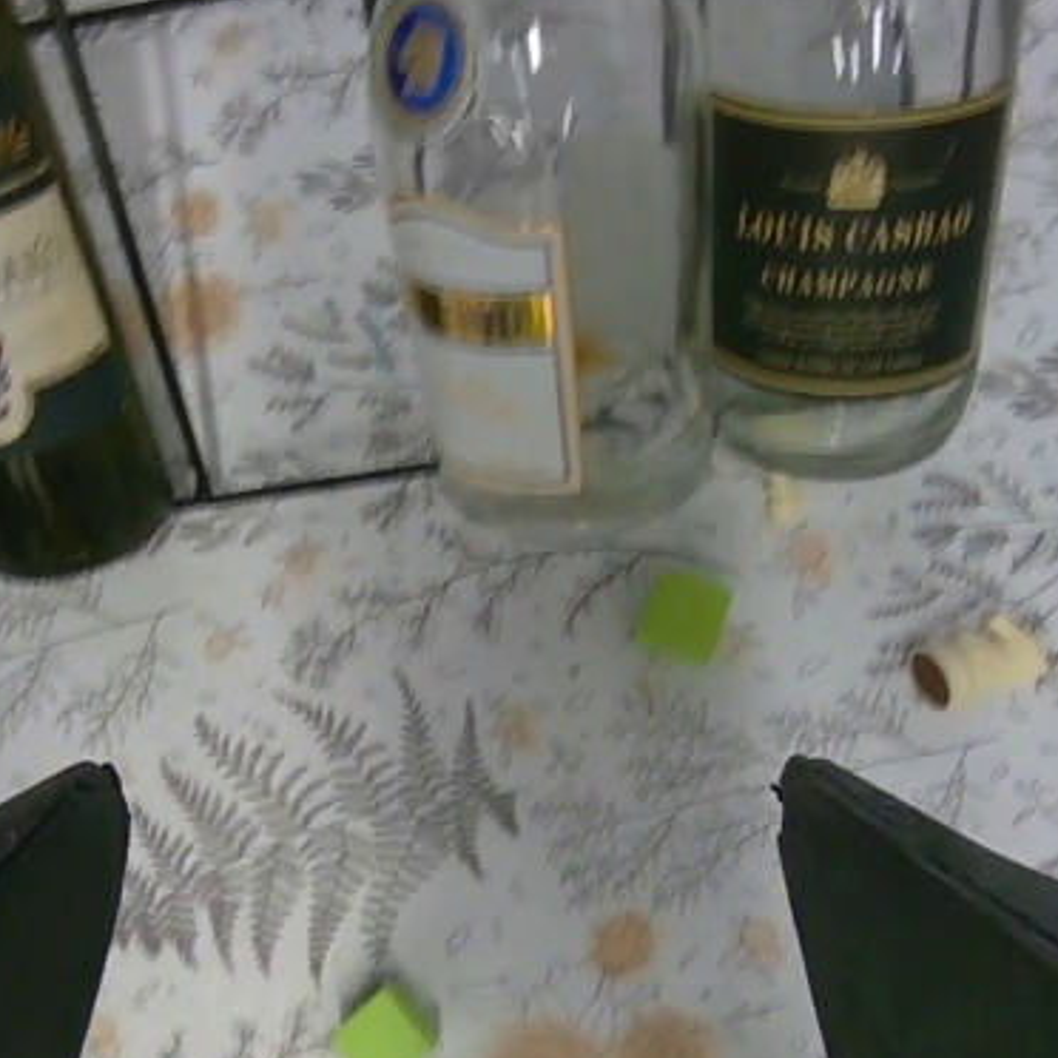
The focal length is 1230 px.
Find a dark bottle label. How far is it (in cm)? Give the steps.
Pixel: (848, 191)
Edge pixels: (858, 115), (858, 393)
Size in pixels = 393 - 115 = 278 px
Real size: about 7.6 cm
Distance from the camera = focal length * real size / size in pixels = 1230 * 7.6 / 278 = 33.6 cm
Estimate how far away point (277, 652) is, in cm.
43.5
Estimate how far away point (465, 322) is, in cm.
32.9
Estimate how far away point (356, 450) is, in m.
0.442
